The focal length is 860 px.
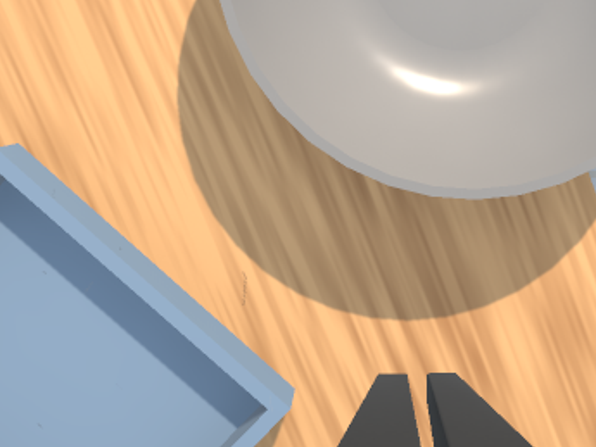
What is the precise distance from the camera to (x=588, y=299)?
28.4cm

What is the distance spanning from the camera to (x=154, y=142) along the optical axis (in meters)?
0.286

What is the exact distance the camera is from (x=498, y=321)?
288 millimetres

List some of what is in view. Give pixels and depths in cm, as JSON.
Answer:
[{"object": "tray", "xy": [33, 356], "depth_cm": 29.9}]

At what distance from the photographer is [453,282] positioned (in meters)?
0.287

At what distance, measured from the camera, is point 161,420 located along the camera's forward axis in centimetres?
30.0

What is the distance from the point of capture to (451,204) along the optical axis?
282 millimetres

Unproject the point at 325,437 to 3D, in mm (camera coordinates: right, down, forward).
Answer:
(10, 74, 300)

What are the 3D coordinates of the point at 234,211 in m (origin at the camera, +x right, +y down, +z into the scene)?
(-0.021, -0.004, 0.288)

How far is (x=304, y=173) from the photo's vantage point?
11.18 inches

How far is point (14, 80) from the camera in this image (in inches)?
11.25
